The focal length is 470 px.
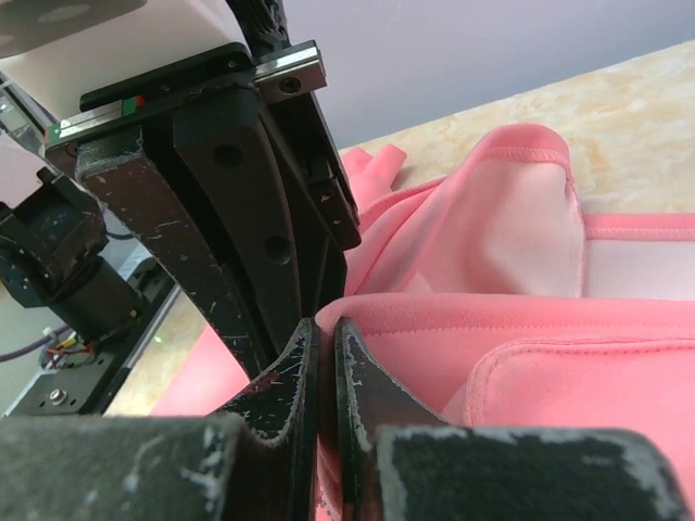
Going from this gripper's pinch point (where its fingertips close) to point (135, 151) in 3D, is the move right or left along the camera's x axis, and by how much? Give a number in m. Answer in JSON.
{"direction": "left", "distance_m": 0.048}

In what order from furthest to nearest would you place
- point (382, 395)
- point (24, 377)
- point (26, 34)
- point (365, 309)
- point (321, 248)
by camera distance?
1. point (24, 377)
2. point (321, 248)
3. point (365, 309)
4. point (26, 34)
5. point (382, 395)

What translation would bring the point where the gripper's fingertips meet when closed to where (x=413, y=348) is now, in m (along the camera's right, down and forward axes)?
(0.027, 0.008, 0.010)

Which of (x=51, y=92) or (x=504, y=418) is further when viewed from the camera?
(x=504, y=418)

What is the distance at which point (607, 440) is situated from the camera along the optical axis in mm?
33

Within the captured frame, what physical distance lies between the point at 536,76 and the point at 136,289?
47.1cm

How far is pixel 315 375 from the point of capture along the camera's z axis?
0.342 ft

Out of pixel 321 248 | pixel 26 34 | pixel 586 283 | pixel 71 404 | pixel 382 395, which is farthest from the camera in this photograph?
pixel 71 404

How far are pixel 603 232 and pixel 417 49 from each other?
1.069ft

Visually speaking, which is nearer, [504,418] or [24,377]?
[504,418]

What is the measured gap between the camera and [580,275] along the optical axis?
0.847 ft

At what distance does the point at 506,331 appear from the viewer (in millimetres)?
181

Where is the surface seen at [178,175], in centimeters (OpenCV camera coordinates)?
(-4.6, -2.3, 12.7)

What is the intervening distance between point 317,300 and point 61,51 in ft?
0.35

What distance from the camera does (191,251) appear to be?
138mm

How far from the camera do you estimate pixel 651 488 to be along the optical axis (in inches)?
1.23

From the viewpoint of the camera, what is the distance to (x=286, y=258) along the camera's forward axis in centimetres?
14.1

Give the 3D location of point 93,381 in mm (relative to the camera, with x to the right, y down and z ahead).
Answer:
(-211, 101, 386)

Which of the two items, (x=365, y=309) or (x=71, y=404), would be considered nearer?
(x=365, y=309)

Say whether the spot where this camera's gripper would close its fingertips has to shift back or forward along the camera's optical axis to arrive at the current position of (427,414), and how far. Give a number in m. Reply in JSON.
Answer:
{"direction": "back", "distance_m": 0.070}

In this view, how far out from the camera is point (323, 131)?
158mm

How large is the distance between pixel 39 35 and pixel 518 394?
7.64 inches

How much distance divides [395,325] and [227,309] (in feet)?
0.18

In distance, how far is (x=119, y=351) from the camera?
1.332 feet

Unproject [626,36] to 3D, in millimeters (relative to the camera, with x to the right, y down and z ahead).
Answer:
(274, -221, 461)

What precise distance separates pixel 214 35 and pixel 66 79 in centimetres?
4.2

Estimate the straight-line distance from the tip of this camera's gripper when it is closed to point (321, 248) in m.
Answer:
0.04
